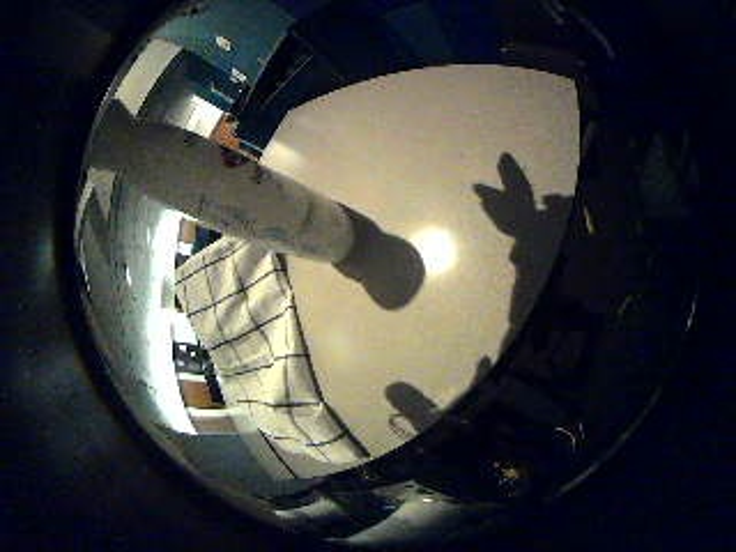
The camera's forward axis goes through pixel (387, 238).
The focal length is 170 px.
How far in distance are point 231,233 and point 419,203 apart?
0.443 feet

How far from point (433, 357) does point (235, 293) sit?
0.25m

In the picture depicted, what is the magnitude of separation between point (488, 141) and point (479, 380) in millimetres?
165

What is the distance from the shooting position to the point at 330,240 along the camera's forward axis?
13.2 cm

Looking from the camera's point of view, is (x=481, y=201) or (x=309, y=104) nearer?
(x=481, y=201)

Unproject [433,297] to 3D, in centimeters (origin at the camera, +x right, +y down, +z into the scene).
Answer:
(3.0, 4.2, 10.7)

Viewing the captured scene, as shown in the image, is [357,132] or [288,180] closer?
[288,180]

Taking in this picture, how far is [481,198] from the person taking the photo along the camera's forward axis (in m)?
0.11

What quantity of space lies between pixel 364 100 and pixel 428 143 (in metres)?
0.17

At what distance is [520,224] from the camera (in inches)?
3.49

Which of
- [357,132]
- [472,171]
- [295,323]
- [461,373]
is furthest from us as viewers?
[357,132]

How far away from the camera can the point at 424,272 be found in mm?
115

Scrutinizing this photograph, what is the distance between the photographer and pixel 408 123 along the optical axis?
160 mm

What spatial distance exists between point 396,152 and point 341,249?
104 millimetres

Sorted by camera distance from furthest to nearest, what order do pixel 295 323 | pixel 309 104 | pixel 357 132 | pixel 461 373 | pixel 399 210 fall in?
pixel 309 104, pixel 357 132, pixel 295 323, pixel 399 210, pixel 461 373

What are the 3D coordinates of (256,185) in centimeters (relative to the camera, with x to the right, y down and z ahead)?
(-8.3, -3.0, 8.9)

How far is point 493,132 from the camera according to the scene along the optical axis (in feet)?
0.36

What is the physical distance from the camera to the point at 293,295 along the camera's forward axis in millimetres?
192

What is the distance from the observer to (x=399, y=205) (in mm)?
140

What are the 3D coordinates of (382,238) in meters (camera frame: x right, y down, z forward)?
(-0.005, 0.004, 0.141)

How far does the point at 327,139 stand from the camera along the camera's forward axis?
249mm

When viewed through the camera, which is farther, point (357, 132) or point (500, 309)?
point (357, 132)

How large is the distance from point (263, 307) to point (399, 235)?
0.650 ft
